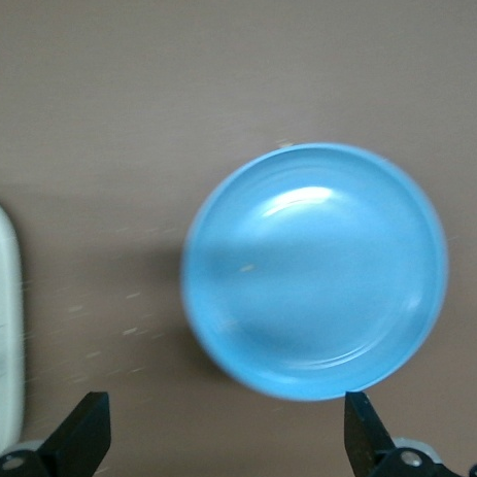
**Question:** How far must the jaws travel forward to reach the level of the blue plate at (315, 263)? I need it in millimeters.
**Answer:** 163 millimeters

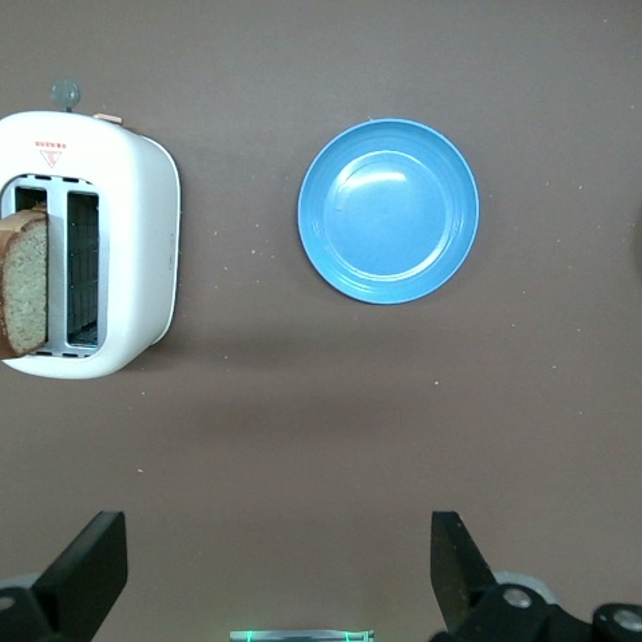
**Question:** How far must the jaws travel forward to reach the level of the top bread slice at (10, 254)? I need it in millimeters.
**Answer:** 209 millimeters

